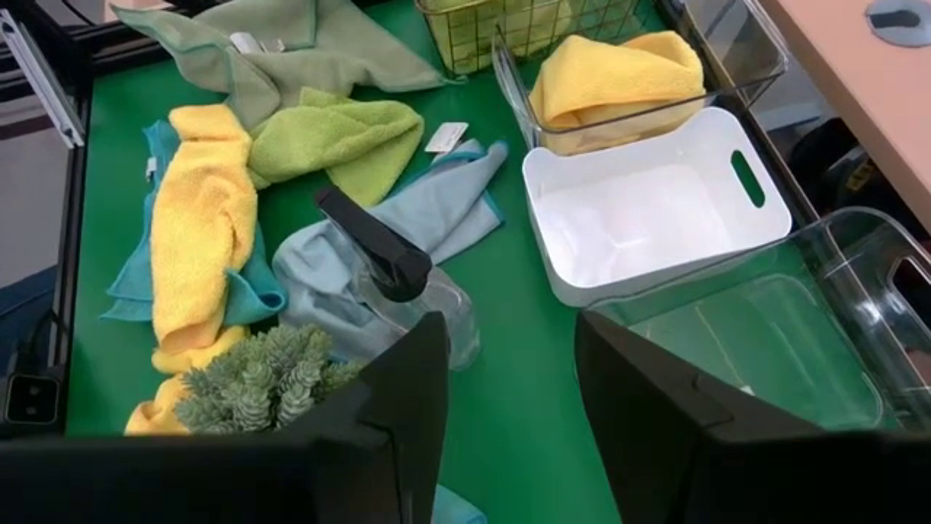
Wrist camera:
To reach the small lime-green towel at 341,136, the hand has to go left.
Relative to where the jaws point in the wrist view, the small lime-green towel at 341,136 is 0.4 cm up.
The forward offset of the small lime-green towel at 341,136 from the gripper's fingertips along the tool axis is 41.5 cm.
